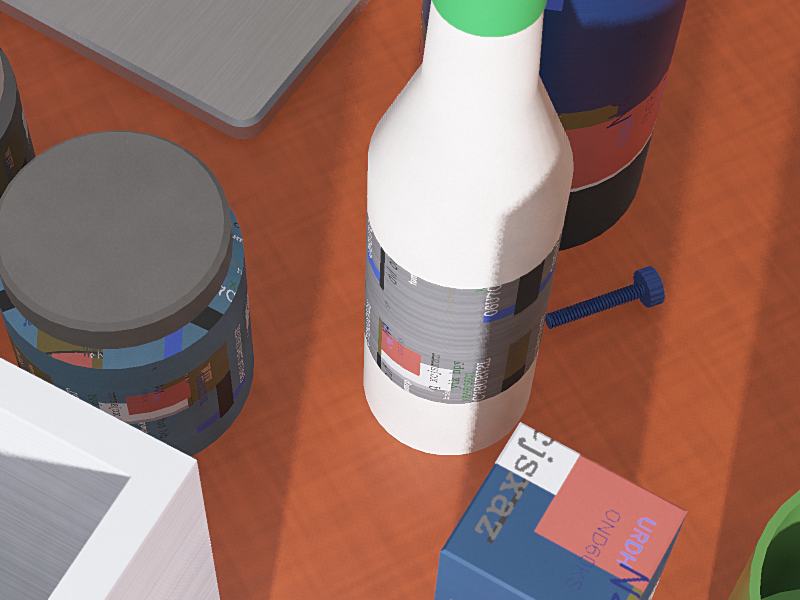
3D dist pixel 126,380 to the jar at 129,284	33 mm
closer to viewer pixel 485,222 vs the bolt at 640,289	pixel 485,222
pixel 10,389 / the bolt at 640,289 distance	314 mm
